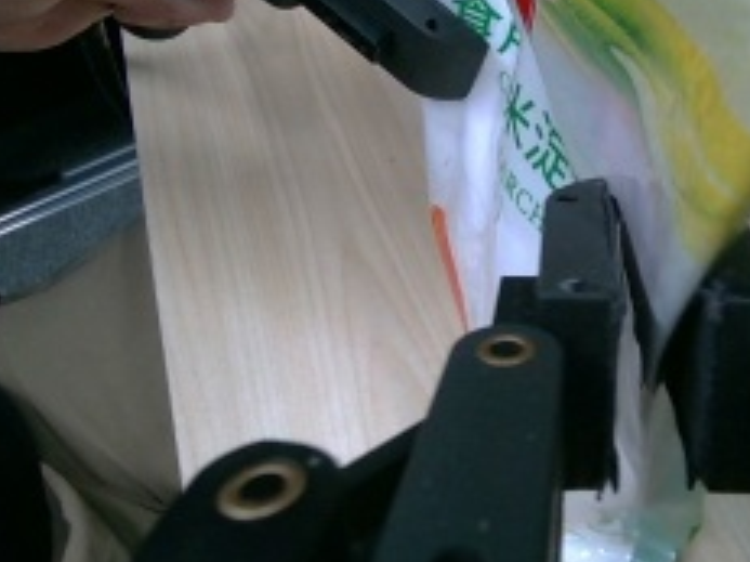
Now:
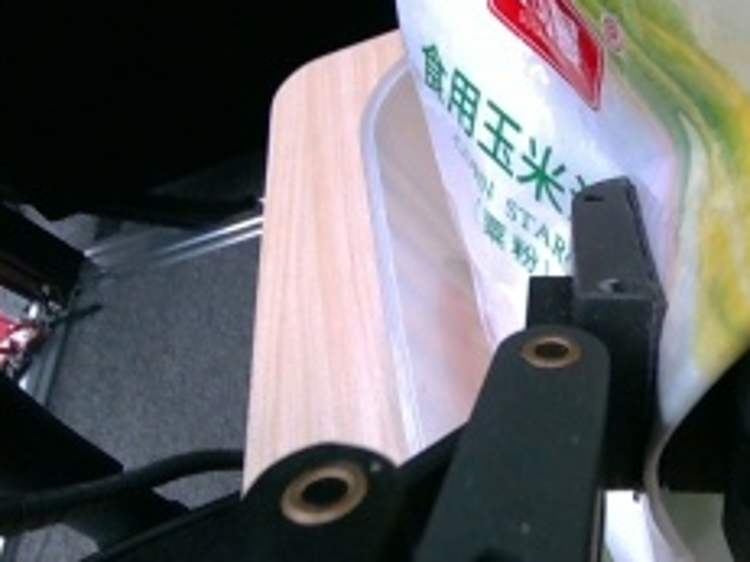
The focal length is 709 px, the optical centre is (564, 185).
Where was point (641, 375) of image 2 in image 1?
on the gripper
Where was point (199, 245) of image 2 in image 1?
[3, 226]
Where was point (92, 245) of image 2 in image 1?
out of view
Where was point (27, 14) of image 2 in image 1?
out of view
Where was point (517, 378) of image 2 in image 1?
on the gripper
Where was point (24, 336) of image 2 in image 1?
out of view
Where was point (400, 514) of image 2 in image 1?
on the gripper
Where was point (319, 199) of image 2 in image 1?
out of view
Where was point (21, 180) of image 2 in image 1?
out of view
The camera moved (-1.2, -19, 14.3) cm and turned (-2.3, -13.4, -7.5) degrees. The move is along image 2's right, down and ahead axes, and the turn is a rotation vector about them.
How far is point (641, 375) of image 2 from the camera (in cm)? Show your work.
Match in image 1: it moves with the camera, so can't triangulate
Estimated depth ~ 8.1 cm
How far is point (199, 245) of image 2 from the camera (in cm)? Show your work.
Match in image 1: (3, 226)
Lens distortion: small
With the camera's turn undone = (3, 226) rotated by (2.3, 13.4, 7.5) degrees = (235, 140)
Shift in y = 140 - 245 = -105 px
Pixels from centre = 140 - 185 = -45 px
Depth = (focal length * move down - pixels from centre * move ahead) / shift = (709 * (-19) - (-45) * 14.3) / (-105) = (-13471 - (-643.5)) / (-105) = -12827.5 / (-105) = 122.2 cm
